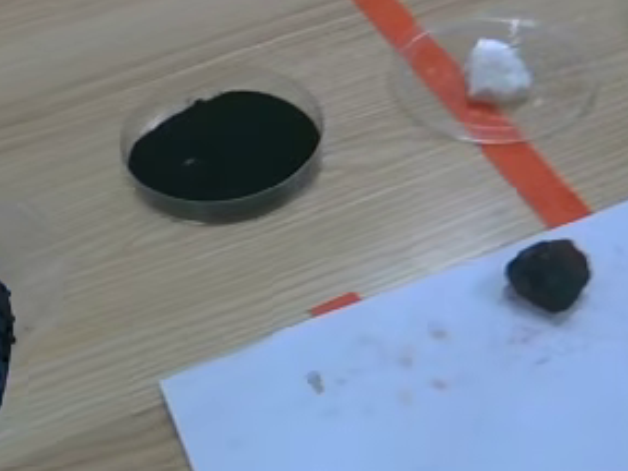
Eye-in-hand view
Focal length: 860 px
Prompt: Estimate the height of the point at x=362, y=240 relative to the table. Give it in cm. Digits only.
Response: 0.0

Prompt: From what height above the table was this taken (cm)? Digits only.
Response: 25.6

